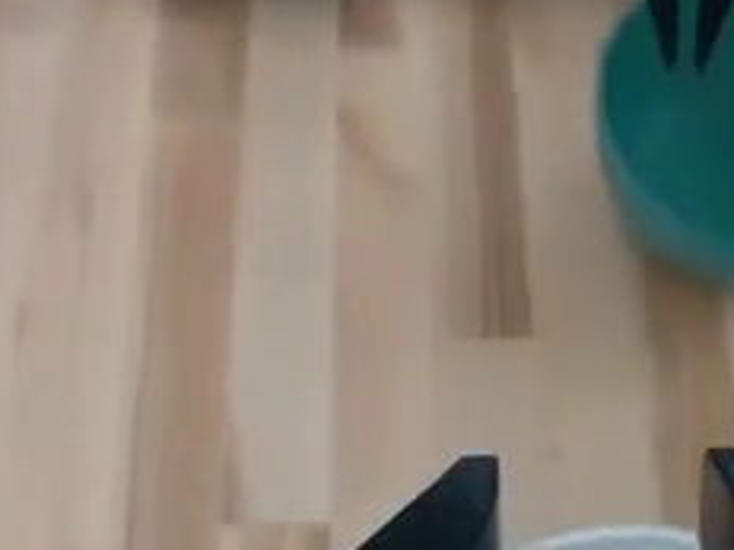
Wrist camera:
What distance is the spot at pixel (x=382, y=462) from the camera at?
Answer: About 0.429 m.
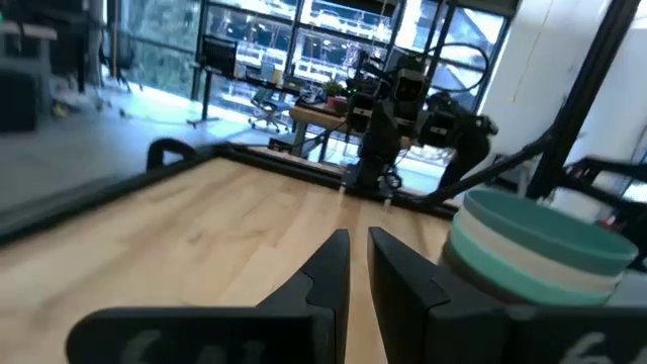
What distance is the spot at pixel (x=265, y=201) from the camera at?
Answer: About 0.611 m.
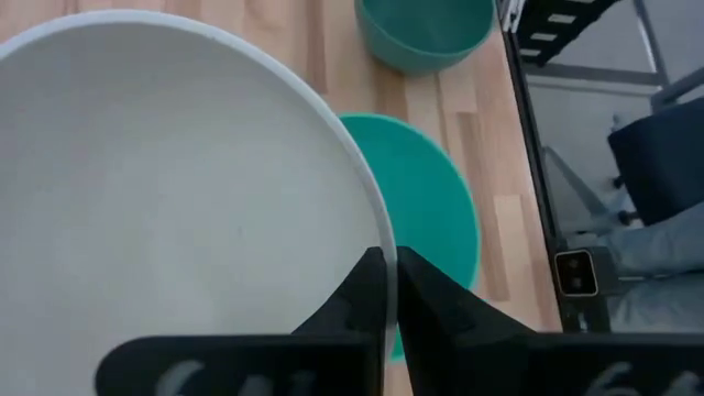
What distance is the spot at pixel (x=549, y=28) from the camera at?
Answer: About 0.595 m.
